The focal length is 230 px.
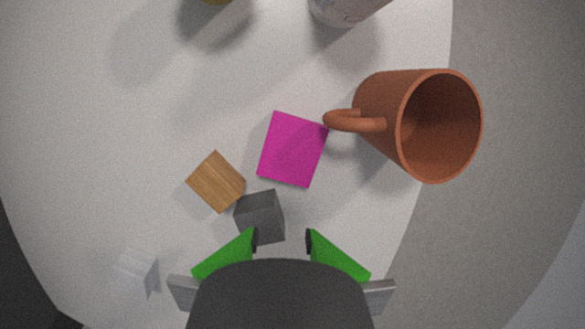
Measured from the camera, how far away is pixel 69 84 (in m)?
0.181

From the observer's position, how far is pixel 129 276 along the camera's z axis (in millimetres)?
219

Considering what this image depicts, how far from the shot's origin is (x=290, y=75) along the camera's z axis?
201mm

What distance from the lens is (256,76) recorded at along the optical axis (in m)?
0.200

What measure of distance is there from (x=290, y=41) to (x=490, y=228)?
6.384 ft

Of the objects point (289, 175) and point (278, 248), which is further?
point (278, 248)

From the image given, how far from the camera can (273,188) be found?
0.236 m

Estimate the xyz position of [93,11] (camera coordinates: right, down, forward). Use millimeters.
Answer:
(-228, -175, 156)

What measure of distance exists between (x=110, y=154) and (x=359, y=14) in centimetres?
29.0

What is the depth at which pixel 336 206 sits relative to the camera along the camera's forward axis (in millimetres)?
249

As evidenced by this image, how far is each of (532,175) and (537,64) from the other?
33.65 inches

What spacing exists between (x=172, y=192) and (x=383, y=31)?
276 mm

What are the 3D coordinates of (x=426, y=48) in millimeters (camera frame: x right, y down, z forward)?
(139, -120, 194)

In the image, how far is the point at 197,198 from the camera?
0.238 meters

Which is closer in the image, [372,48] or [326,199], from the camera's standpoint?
[372,48]

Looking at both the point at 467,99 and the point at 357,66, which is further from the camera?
the point at 357,66

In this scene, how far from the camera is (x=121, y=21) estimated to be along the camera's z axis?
0.548 feet

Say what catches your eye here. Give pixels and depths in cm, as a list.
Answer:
- block (292, 149): 19.9 cm
- mug (426, 122): 20.1 cm
